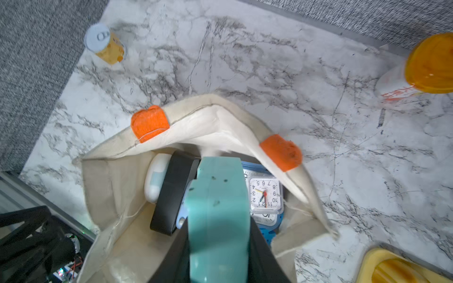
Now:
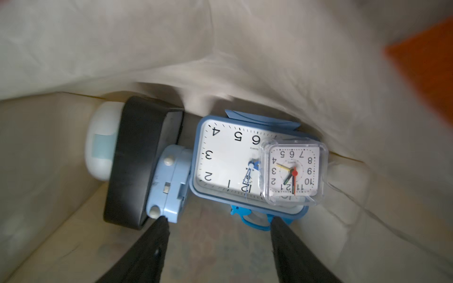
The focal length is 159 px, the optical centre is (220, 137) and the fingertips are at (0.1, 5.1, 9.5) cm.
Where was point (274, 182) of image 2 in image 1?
[254, 200]
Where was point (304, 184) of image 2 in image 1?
[272, 202]
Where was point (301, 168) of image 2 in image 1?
[269, 192]
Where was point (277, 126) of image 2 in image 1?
[255, 167]
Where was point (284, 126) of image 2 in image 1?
[260, 167]
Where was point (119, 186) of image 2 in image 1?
[163, 204]
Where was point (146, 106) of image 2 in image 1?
[183, 156]
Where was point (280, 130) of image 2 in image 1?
[257, 169]
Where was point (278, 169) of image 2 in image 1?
[256, 192]
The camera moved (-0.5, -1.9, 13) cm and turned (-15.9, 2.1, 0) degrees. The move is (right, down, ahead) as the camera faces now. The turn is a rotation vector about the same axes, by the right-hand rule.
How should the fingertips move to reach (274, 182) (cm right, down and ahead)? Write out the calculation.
Match in image 1: (254, 200)
Lens distortion: small, but non-square pixels can throw off triangulation
Estimated depth: about 16.9 cm
Right of the camera: about 5.7 cm
Down from the camera: about 4.5 cm
From the fingertips = (right, down, depth) - fingertips = (5.7, 4.5, 16.9) - (0.1, 5.1, 9.5) = (5.6, -0.6, 7.4) cm
Between the fingers? no
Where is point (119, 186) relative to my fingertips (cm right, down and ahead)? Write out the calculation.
Match in image 1: (163, 204)
Lens distortion: small
Without the rotation = (163, 204) rotated by (15.9, -2.1, 0) degrees = (161, 157)
Disparity in x = 161 - 119 = 42 px
Pixels from centre = 161 - 220 = -59 px
Depth = (focal length * move right - pixels from centre * move ahead) / disparity = (159 * (-0.5) - (-59) * 13) / 42 = (-79.5 - (-767)) / 42 = 687.5 / 42 = 16.4 cm
Right of the camera: about -10.5 cm
Down from the camera: about 4.7 cm
From the fingertips = (right, down, depth) - fingertips = (-10.5, 4.7, 16.4) - (0.1, 5.1, 9.5) = (-10.6, -0.4, 6.9) cm
Between the fingers? no
